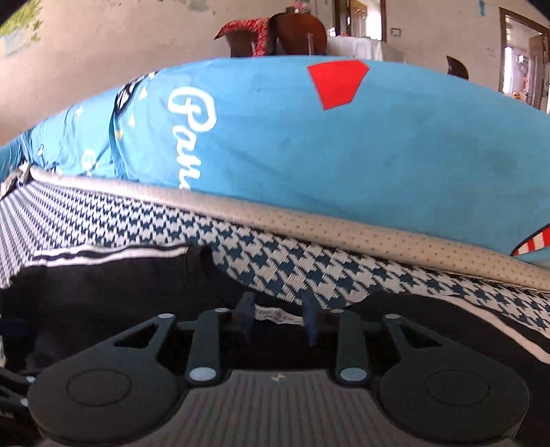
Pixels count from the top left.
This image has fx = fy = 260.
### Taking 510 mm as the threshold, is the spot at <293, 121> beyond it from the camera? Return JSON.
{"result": false}

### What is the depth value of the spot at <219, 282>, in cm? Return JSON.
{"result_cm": 18.8}

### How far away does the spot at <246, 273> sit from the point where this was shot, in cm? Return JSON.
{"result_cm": 21.3}

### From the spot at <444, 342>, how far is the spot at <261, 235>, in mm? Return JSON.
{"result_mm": 209}

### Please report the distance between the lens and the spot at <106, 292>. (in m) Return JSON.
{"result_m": 0.174}

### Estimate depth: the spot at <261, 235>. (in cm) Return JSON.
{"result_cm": 25.7}

